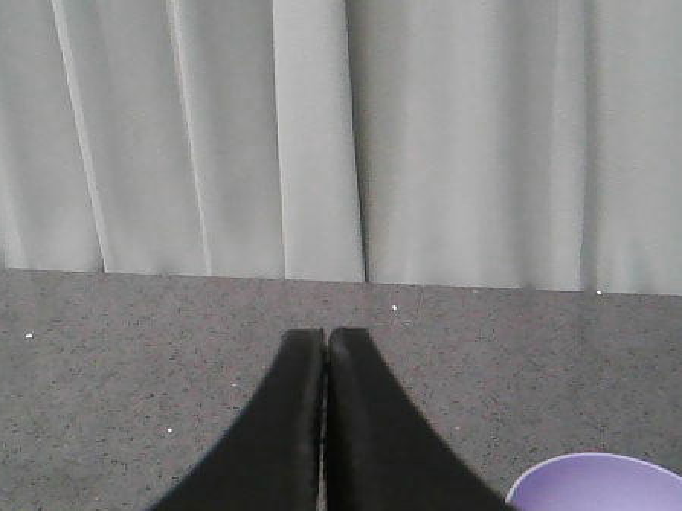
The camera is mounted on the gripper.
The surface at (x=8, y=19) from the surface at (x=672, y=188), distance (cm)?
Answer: About 70 cm.
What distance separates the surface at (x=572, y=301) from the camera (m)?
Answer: 0.79 m.
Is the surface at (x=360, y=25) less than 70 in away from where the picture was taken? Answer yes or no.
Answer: yes
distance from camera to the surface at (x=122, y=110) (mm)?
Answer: About 812 mm from the camera.
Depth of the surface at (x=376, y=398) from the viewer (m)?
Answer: That's 0.09 m.
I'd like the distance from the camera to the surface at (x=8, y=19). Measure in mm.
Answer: It's 778 mm away.
